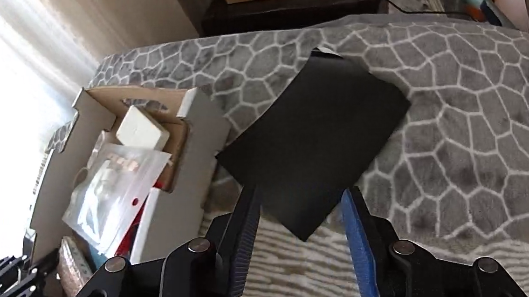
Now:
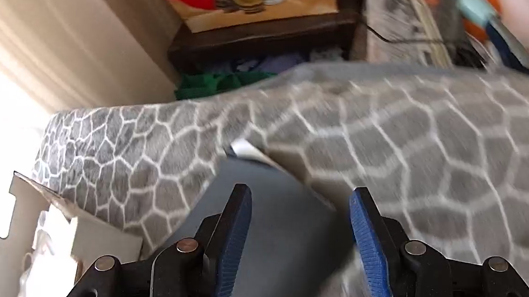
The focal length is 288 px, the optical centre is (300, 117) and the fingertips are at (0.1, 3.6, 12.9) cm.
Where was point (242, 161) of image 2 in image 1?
[326, 56]
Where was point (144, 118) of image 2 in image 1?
[224, 43]
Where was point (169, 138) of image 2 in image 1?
[252, 53]
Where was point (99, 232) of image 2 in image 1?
[206, 108]
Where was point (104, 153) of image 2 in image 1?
[181, 72]
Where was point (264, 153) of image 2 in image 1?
[338, 54]
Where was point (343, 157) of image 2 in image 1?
[392, 60]
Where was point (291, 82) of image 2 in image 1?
[342, 23]
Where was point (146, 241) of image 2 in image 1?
[233, 128]
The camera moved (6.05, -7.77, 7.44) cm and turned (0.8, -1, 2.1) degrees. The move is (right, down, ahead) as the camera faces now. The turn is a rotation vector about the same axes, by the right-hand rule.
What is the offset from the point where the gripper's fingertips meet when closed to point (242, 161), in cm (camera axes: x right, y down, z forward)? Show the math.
In image 1: (326, 56)
Lens distortion: small
Corrected for the turn = (326, 56) rotated by (-0.8, 1, -2.1) degrees = (329, 59)
Shift in y = 59 - 161 = -102 px
Pixels from centre = 59 - 117 = -58 px
Depth = (focal length · move down - pixels from centre · move ahead) / shift = (288 · (-7.77) - (-58) · 7.44) / (-102) = (-2237.76 - (-431.52)) / (-102) = -1806.24 / (-102) = 17.7 cm
Right of the camera = (x - centre x) · depth / focal length = (242 - 300) · 17.7 / 288 = -3.6 cm
Down from the camera = (y - centre y) · depth / focal length = (161 - 117) · 17.7 / 288 = 2.7 cm
Offset = (right, down, depth) - fingertips = (-3.6, 2.7, 17.7) - (0.1, 3.6, 12.9) = (-3.7, -0.9, 4.8) cm
Between the fingers? no
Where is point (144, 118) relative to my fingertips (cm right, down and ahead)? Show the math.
In image 1: (224, 43)
Lens distortion: too large to triangulate
Estimated depth ≈ 23.9 cm
Right of the camera ≈ -14.5 cm
Down from the camera ≈ 0.1 cm
Offset = (right, down, depth) - fingertips = (-14.5, 0.1, 23.9) - (0.1, 3.6, 12.9) = (-14.6, -3.5, 11.0) cm
Between the fingers? no
